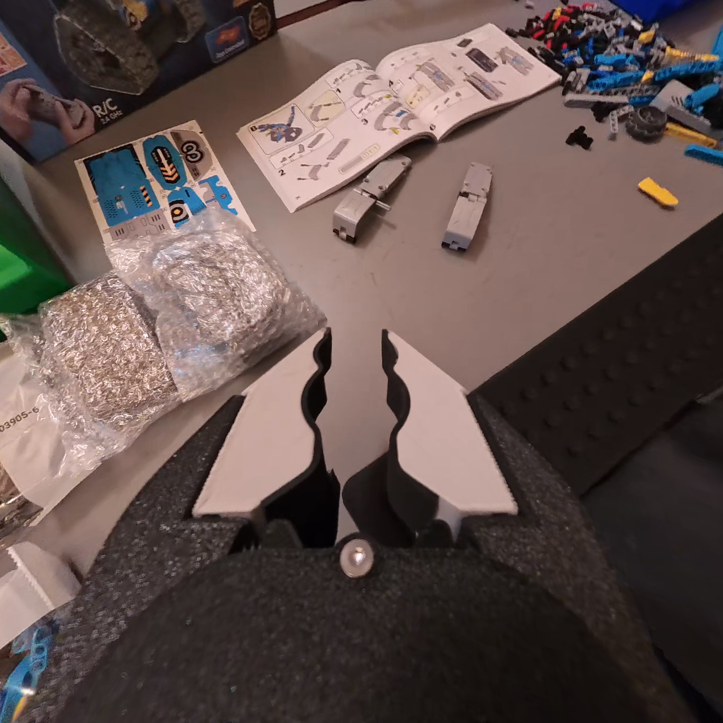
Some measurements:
<question>Let me know the depth of point (394, 635). Measure in m. Leave out the unit.</question>
<answer>0.043</answer>
<question>Let me know the depth of point (38, 344). Measure in m. Leave out the unit.</question>
<answer>0.228</answer>
<question>Let me know the depth of point (513, 194). Measure in m. Leave out the unit.</question>
<answer>0.312</answer>
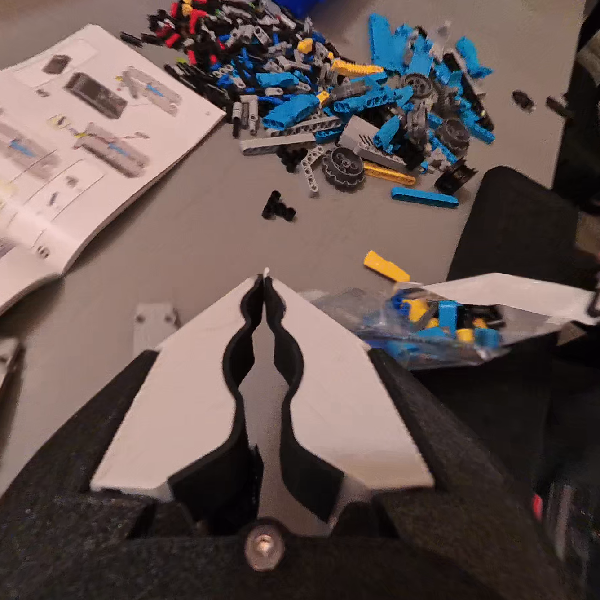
<question>Let me know the depth of point (593, 152). Measure in m. Leave out the unit.</question>
<answer>1.042</answer>
<question>Let me know the depth of point (593, 353). Measure in m. Leave out the unit.</question>
<answer>0.432</answer>
<question>Let me know the depth of point (422, 377). Measure in m. Leave out the unit.</question>
<answer>0.264</answer>
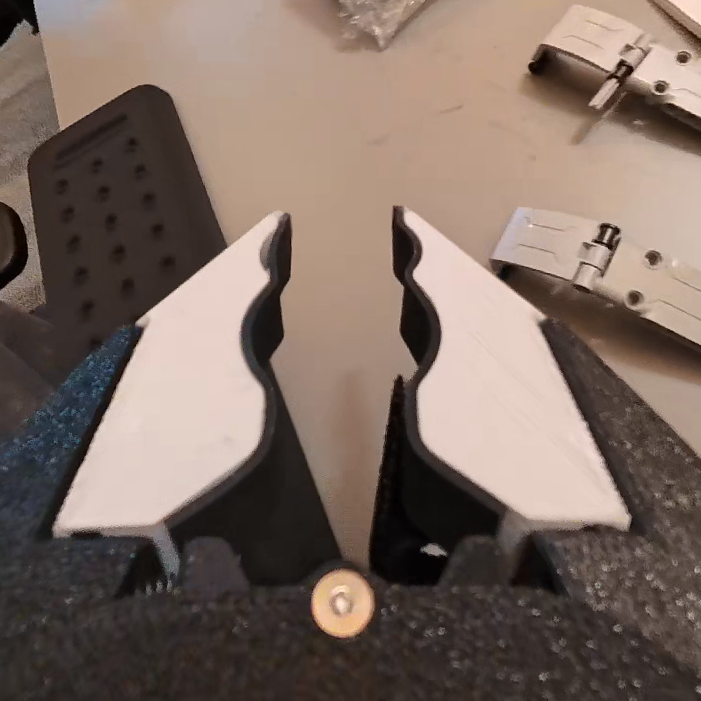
<question>Let me know the depth of point (513, 441). Measure in m. Leave out the unit.</question>
<answer>0.075</answer>
<question>Let me know the depth of point (534, 143). Measure in m. Leave out the unit.</question>
<answer>0.228</answer>
<question>Let me know the depth of point (445, 9). Measure in m. Leave out the unit.</question>
<answer>0.257</answer>
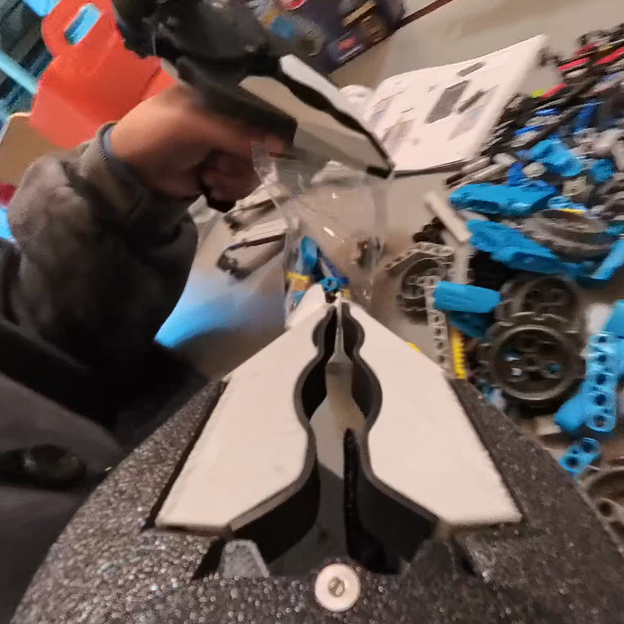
<question>Let me know the depth of point (356, 52). Measure in m. Leave out the unit.</question>
<answer>0.563</answer>
<question>Let me know the depth of point (131, 135). Measure in m. Leave out the unit.</question>
<answer>0.284</answer>
<question>Let me know the depth of point (524, 238). Measure in m. Leave out the unit.</question>
<answer>0.174</answer>
